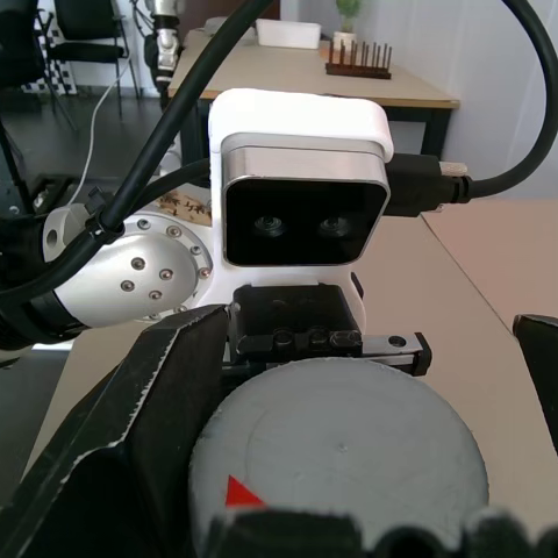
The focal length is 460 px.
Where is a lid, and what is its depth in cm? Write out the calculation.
Position in the image: (338, 459)
Opposite edges: (193, 452), (479, 452)
Size in the image = 479 - 193 = 286 px
True size ~ 4.9 cm
Depth = focal length * true size / size in the image = 460 * 4.9 / 286 = 7.9 cm
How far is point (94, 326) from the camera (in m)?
0.216
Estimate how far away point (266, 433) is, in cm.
8.0
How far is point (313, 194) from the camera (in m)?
0.112
